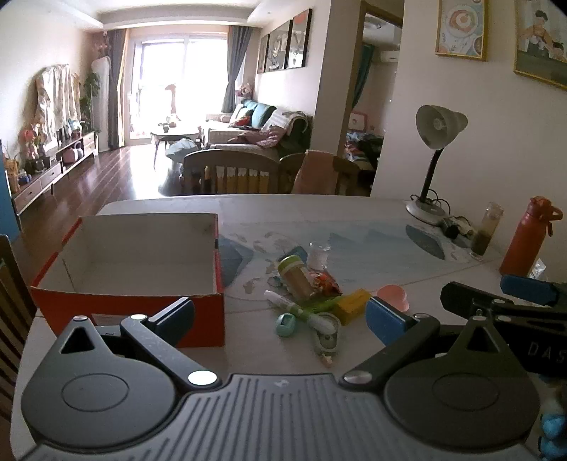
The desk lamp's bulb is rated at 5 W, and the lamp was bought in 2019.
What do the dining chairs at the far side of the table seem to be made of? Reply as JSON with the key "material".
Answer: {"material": "wood"}
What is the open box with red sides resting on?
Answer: The open box is resting on the pale table.
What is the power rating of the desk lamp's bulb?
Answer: 5 W
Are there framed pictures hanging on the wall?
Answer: Yes, there are.
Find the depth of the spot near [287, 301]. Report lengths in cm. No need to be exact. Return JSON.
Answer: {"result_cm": 42}
